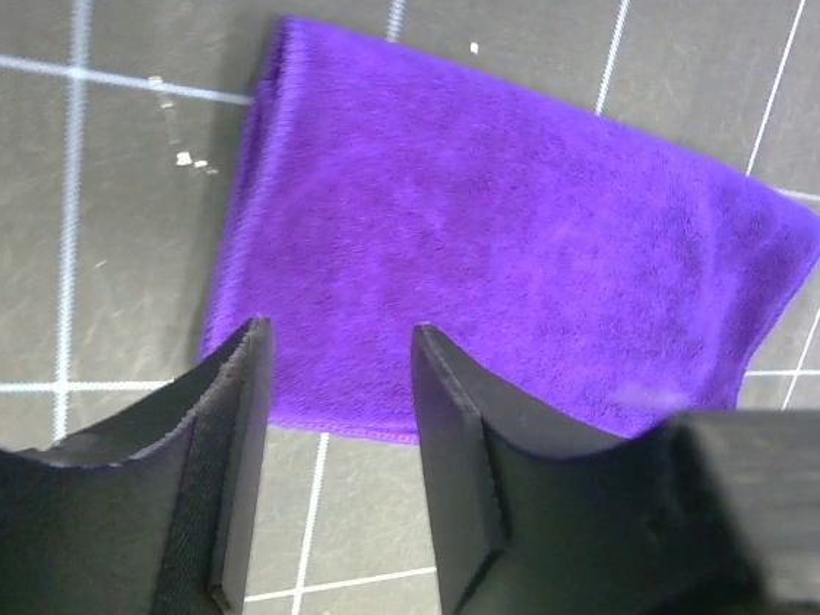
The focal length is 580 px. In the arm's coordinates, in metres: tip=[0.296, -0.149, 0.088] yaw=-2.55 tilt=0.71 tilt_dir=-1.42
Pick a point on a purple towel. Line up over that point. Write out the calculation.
Purple towel: at (610, 268)
Going straight down, the gripper lands at: (275, 273)
Offset right in the picture ≈ 0.162 m
Offset up in the picture ≈ -0.011 m
Picture right, in the arm's axes = (cos(yaw), sin(yaw)) = (cos(-2.55), sin(-2.55)) = (-0.830, -0.558)
Picture up, in the arm's axes = (-sin(yaw), cos(yaw)) = (0.558, -0.830)
Move = offset right × picture right + offset up × picture up = 0.162 × (-0.830, -0.558) + (-0.011) × (0.558, -0.830) = (-0.141, -0.081) m
Target = tip + move = (0.296, -0.149) + (-0.141, -0.081) = (0.155, -0.230) m
Length of the move = √((-0.141)² + (-0.081)²) = 0.163 m
Lined up already (within 0.02 m)? 0.163 ≥ 0.02, so no
